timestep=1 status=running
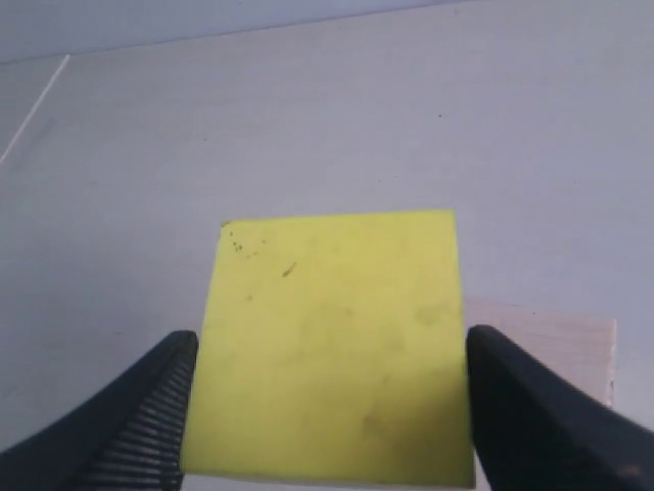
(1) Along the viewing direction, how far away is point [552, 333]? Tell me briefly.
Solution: That's 21.5 cm.
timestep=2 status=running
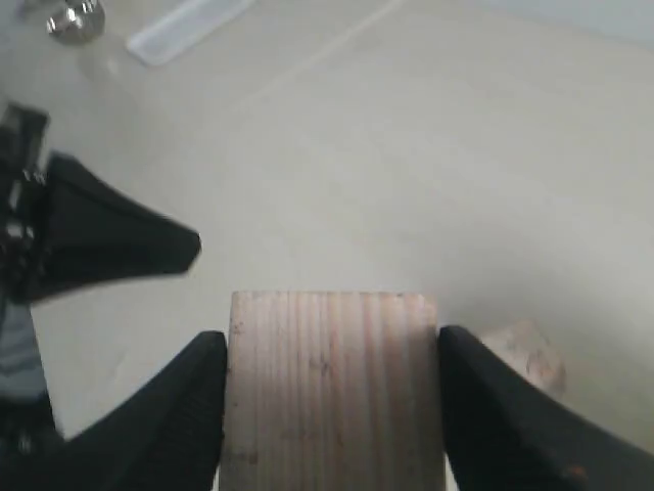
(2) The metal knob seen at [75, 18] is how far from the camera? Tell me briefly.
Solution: It's about 108.4 cm away.
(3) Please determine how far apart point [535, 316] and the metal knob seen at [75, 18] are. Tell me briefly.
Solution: I'd say 111.1 cm.
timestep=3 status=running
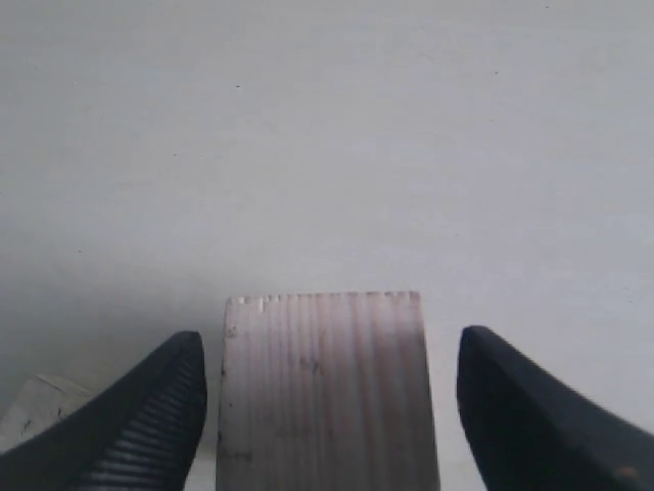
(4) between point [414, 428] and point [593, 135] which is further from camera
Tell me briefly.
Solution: The farther one is point [593, 135].
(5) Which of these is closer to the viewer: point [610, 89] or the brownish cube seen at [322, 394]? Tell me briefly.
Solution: The brownish cube seen at [322, 394] is closer.
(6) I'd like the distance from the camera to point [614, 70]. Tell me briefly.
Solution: About 37.5 cm from the camera.
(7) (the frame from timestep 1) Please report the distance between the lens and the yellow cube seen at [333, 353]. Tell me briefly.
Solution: Depth: 10.8 cm.
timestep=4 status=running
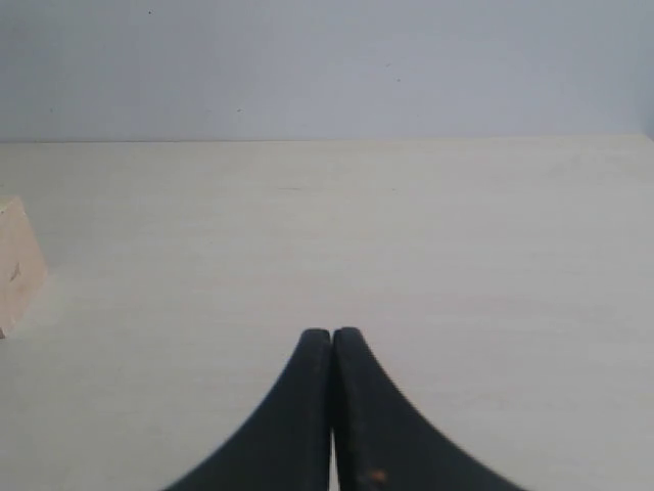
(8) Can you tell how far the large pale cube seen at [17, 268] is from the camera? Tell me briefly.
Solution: I'd say 39.2 cm.
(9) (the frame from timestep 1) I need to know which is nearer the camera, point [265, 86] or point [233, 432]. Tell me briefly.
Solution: Point [233, 432] is closest.
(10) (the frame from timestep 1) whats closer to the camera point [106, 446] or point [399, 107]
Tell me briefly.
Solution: Going with point [106, 446].
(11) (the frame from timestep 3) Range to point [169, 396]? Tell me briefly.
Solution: Approximately 9.8 cm.
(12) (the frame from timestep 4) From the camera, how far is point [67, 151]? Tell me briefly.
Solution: Roughly 64.3 cm.
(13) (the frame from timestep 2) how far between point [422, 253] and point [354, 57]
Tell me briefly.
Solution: Roughly 36.3 cm.
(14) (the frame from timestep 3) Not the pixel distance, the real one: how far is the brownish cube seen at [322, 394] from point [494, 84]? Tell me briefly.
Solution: It's about 32.6 cm.
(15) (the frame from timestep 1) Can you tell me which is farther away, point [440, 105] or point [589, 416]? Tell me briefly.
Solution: Point [440, 105] is deeper.
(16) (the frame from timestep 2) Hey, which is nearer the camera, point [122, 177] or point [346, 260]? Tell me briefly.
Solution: Point [346, 260] is closer to the camera.
